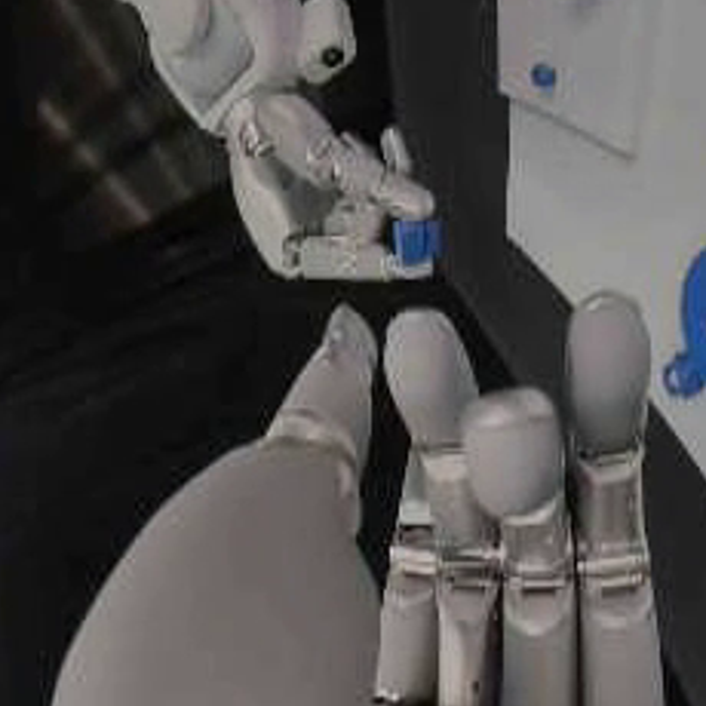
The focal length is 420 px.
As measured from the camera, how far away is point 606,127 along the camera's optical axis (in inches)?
8.11

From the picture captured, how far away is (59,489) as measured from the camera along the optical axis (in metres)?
0.843

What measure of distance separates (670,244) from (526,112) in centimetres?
15.6

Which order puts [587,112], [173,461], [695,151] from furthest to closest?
[173,461]
[587,112]
[695,151]

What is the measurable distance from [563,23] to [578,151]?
0.069 metres

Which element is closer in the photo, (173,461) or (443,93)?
(443,93)

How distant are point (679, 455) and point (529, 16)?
0.245 m

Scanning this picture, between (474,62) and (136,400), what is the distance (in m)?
0.979

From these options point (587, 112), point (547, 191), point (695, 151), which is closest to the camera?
point (695, 151)

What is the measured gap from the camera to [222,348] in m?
1.070

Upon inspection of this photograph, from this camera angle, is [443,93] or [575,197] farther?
[443,93]

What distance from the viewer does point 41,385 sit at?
1184 millimetres

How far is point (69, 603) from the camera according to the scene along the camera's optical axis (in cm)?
62.9

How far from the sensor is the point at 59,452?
931 millimetres

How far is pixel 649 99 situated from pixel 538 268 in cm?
17.2

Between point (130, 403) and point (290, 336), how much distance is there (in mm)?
443

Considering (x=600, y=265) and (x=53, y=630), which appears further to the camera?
(x=53, y=630)

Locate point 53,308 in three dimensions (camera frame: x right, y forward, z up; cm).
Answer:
(-110.4, 134.0, 18.3)

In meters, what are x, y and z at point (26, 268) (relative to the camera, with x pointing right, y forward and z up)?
(-1.129, 1.212, 0.293)

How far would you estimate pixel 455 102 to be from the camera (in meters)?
0.432

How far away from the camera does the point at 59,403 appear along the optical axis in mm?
1085

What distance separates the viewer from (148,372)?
1075 mm

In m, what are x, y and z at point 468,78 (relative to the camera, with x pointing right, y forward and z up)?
(0.112, 0.390, 0.226)
